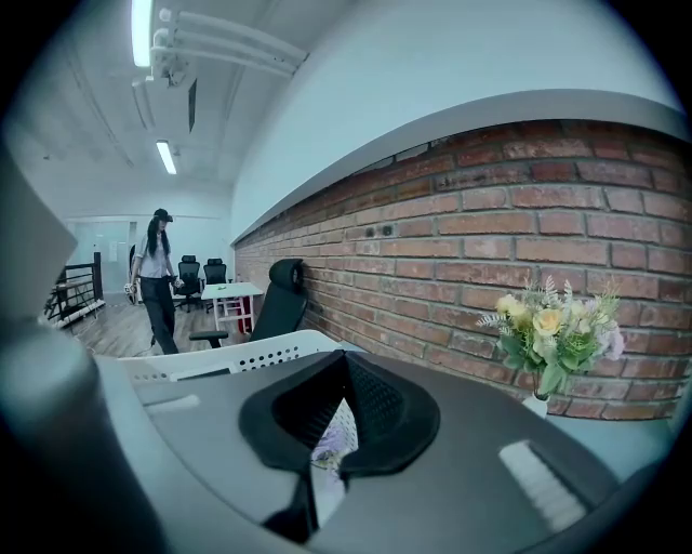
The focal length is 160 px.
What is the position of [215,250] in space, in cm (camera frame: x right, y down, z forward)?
(-295.8, -45.8, 316.0)

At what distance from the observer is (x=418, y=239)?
0.43m

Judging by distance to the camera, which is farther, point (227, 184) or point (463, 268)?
point (227, 184)

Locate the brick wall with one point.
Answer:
(562,206)

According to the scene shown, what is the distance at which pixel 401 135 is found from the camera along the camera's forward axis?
1.082 feet

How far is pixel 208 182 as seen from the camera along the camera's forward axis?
284.6 cm

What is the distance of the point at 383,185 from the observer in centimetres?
50.3

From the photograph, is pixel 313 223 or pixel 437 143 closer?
pixel 437 143

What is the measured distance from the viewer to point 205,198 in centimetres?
287.9

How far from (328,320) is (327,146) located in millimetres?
729

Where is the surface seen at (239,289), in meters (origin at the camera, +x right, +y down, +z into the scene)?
(-1.196, 0.214, 1.661)

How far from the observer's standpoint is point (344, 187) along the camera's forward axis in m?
0.64

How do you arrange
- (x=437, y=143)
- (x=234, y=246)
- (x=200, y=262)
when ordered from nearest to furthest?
(x=437, y=143) → (x=200, y=262) → (x=234, y=246)

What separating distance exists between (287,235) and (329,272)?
0.55 meters

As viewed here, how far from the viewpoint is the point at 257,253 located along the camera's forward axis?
68.08 inches

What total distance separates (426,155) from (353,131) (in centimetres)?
23.0

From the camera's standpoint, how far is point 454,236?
35.7 cm

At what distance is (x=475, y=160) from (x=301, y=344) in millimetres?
571
